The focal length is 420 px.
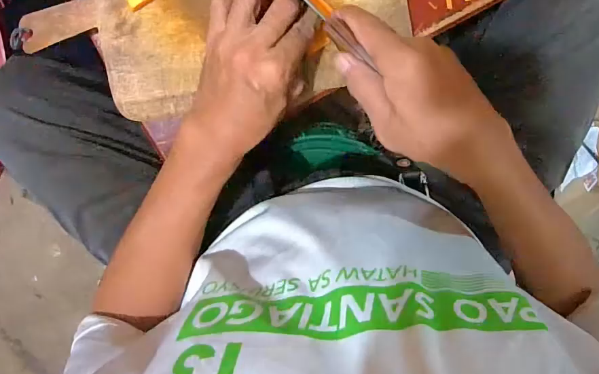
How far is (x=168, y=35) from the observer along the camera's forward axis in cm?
34.9

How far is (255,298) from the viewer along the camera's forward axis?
27.6 cm

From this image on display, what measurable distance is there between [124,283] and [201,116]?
17.3 centimetres

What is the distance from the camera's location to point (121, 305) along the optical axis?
0.36m

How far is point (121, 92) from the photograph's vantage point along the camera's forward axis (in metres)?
0.36

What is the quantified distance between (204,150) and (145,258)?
0.383 feet

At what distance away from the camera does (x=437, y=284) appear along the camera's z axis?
0.858 feet

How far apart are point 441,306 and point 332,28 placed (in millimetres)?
205

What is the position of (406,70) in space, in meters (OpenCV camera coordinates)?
(0.071, -0.075, 0.258)

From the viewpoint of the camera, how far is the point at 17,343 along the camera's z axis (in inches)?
40.03

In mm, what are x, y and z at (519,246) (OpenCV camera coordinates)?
(171, 51, 292)

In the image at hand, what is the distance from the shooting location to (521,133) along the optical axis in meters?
0.39

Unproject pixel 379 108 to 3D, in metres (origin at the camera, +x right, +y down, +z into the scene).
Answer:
(0.054, -0.052, 0.276)

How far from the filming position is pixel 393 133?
0.28m

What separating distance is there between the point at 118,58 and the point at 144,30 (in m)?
0.04

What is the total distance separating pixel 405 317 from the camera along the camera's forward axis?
236 millimetres
